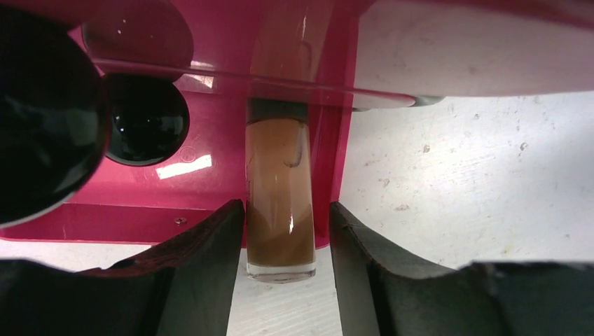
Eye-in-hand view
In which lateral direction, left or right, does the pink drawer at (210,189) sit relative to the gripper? left
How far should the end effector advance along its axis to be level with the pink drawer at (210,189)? approx. 30mm
